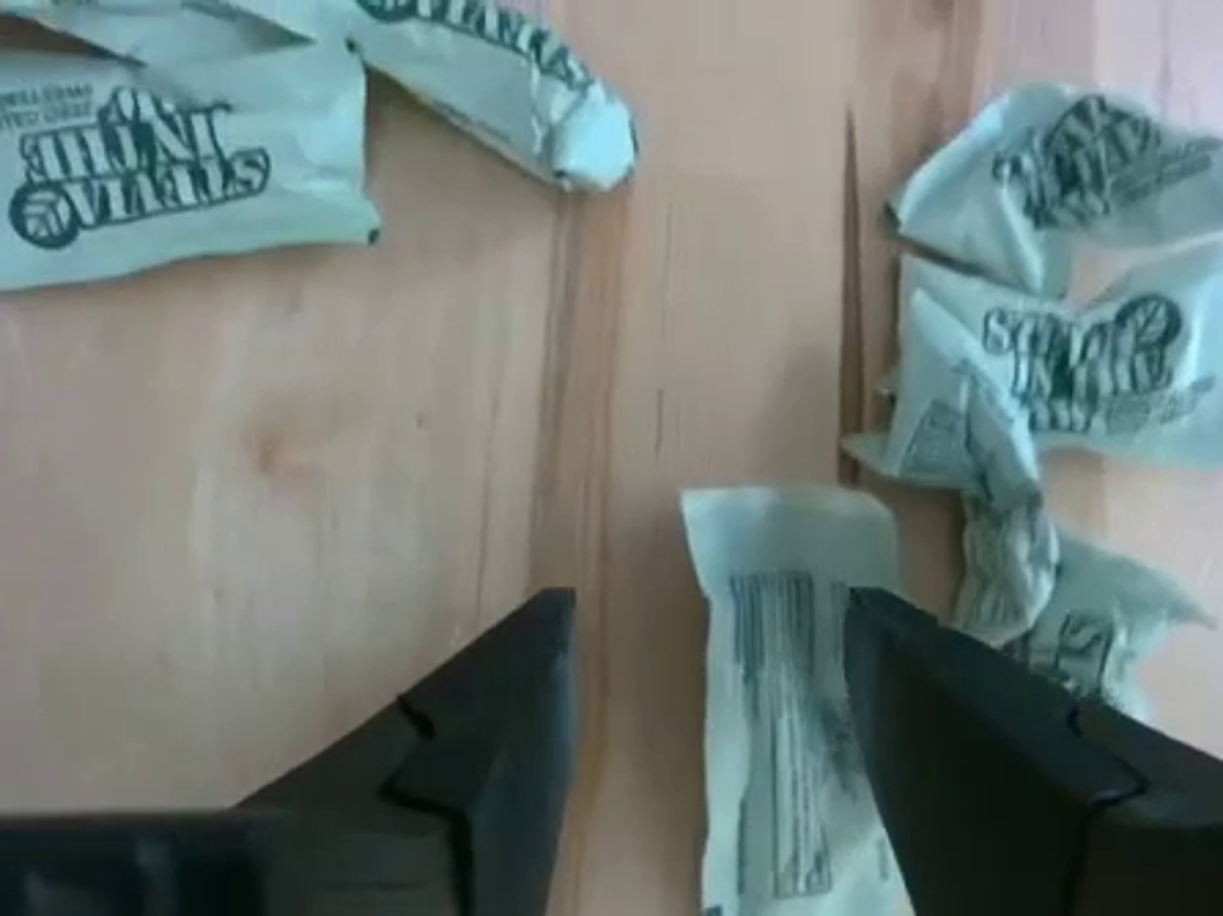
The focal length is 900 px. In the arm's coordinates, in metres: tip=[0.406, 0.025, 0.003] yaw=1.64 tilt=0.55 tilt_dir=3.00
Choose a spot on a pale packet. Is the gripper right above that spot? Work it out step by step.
Pale packet: at (1142, 377)
Spot straight below the gripper: (716, 634)
Error right in the image ≈ 0.061 m
Error up in the image ≈ 0.037 m
Image right, in the arm's axes = (cos(yaw), sin(yaw)) = (cos(1.64), sin(1.64)) = (-0.069, 0.998)
Image up, in the arm's axes = (-sin(yaw), cos(yaw)) = (-0.998, -0.069)
Move = error right * image right + error up * image up = 0.061 * (-0.069, 0.998) + 0.037 * (-0.998, -0.069) = (-0.041, 0.058) m
Target = tip + move = (0.406, 0.025) + (-0.041, 0.058) = (0.365, 0.083) m
Length of the move = sqrt((-0.041)^2 + 0.058^2) = 0.071 m
Lined up (within 0.02 m)? 0.071 >= 0.02, so no
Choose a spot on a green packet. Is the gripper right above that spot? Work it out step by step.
Green packet: at (78, 168)
Spot straight below the gripper: (716, 634)
Error right in the image ≈ -0.083 m
Error up in the image ≈ 0.058 m
Image right, in the arm's axes = (cos(yaw), sin(yaw)) = (cos(1.64), sin(1.64)) = (-0.069, 0.998)
Image up, in the arm's axes = (-sin(yaw), cos(yaw)) = (-0.998, -0.069)
Move = error right * image right + error up * image up = -0.083 * (-0.069, 0.998) + 0.058 * (-0.998, -0.069) = (-0.052, -0.087) m
Target = tip + move = (0.406, 0.025) + (-0.052, -0.087) = (0.354, -0.062) m
Length of the move = sqrt((-0.052)^2 + (-0.087)^2) = 0.101 m
Lined up (within 0.02 m)? 0.101 >= 0.02, so no
